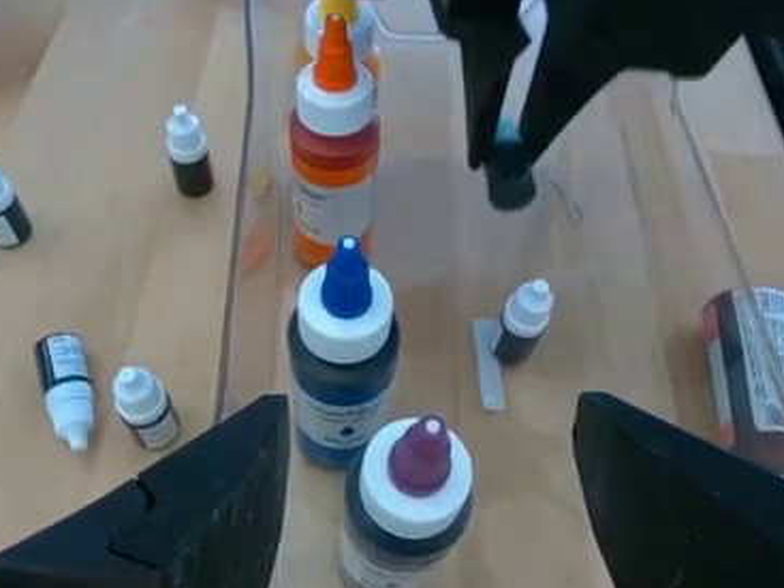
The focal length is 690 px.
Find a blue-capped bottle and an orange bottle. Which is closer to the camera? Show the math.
Blue-capped bottle: pixel (340, 328), depth ≈ 19.2 cm
Orange bottle: pixel (336, 131), depth ≈ 24.9 cm
Depths: 19.2 < 24.9
Closer to the camera: blue-capped bottle
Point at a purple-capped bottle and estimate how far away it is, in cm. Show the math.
Pixel: (409, 488)
Opposite edges: (346, 503), (469, 518)
Apparent span = sqrt((469 - 346)^2 + (518 - 503)^2) = 124 px
Actual span ≈ 3.2 cm
Distance = focal length * actual span / apparent span = 690 * 3.2 / 124 = 17.8 cm
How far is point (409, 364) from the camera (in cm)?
29.8
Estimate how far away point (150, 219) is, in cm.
33.6
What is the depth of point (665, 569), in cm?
7.8
